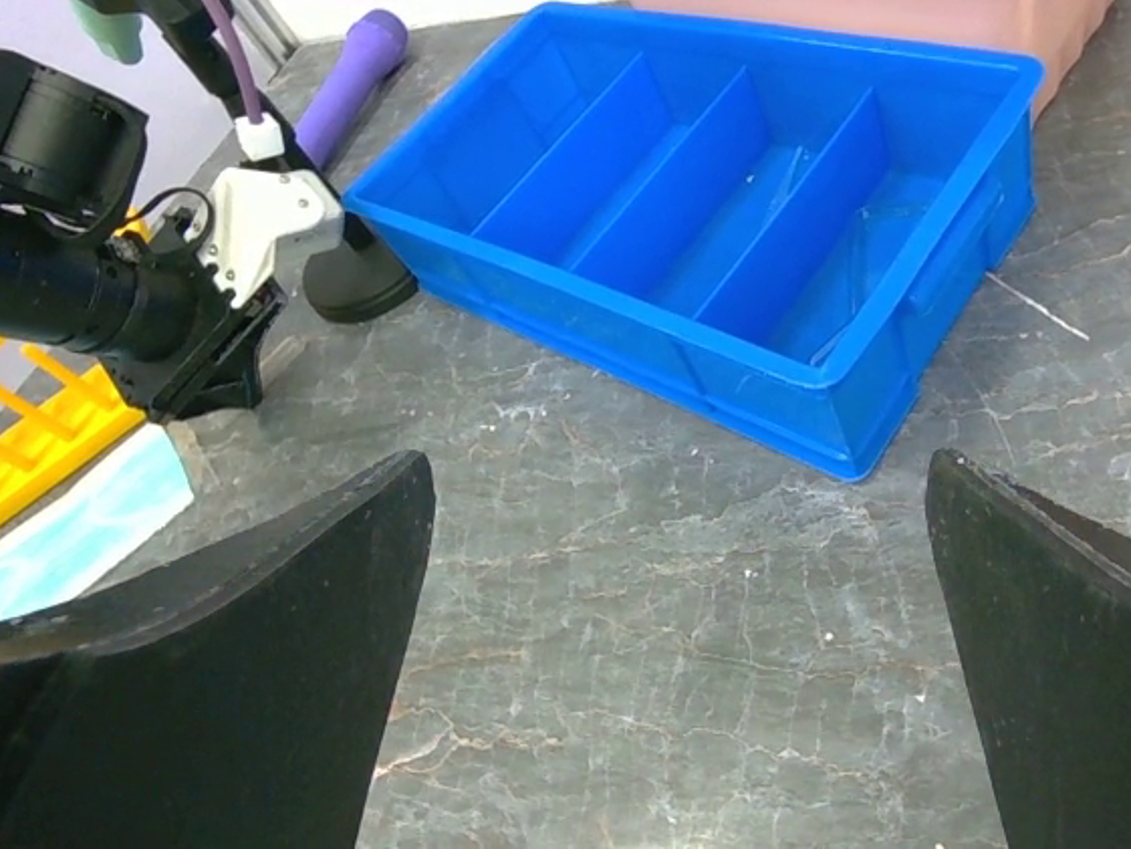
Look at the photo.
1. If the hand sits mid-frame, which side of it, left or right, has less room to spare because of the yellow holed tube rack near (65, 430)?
Left
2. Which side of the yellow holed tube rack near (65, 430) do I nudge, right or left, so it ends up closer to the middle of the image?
Left
